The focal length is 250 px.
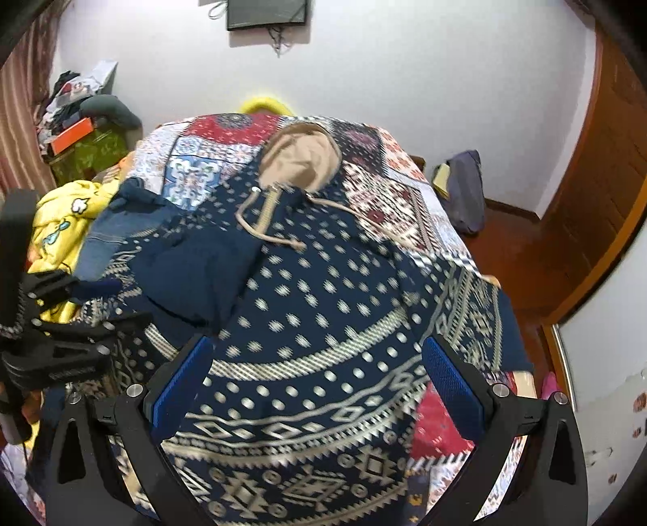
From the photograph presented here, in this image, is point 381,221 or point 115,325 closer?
point 115,325

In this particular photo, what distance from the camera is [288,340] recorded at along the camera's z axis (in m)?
0.22

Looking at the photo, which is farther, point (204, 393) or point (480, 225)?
point (480, 225)

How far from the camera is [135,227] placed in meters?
0.38

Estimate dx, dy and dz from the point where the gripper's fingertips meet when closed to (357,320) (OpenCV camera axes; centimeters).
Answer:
(3.9, 1.5, 10.9)

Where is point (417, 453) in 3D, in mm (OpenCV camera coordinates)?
(86, 156, 153)

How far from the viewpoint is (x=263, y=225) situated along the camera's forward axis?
301 mm

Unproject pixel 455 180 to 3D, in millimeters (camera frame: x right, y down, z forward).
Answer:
(738, -463, 1118)

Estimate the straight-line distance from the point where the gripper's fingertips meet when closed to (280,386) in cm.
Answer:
9.7

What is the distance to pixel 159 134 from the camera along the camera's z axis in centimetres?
46.6

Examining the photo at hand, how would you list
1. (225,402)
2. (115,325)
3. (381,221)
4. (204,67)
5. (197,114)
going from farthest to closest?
(197,114) > (204,67) > (381,221) > (225,402) > (115,325)

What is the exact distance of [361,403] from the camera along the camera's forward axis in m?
0.19

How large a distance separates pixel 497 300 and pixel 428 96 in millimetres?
1200

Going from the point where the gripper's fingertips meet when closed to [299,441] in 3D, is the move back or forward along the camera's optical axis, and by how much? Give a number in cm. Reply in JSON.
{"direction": "forward", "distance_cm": 3.0}

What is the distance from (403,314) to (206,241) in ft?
0.82

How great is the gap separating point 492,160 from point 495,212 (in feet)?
1.32

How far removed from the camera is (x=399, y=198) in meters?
0.47

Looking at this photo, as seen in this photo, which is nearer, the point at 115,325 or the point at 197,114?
the point at 115,325

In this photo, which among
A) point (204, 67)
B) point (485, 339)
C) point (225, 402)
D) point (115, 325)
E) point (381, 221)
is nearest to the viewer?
point (115, 325)

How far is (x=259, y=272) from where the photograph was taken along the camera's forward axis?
10.24 inches

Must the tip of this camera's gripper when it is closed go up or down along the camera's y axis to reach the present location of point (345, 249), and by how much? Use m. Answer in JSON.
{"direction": "up", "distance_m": 0.058}

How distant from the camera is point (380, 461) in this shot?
0.15 m

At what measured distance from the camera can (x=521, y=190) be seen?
126.5cm

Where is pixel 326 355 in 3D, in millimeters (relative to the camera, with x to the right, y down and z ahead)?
(10, 80, 218)

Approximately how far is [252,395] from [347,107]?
130.1 cm

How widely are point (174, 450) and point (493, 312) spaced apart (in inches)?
14.45

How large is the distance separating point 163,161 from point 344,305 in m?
0.49
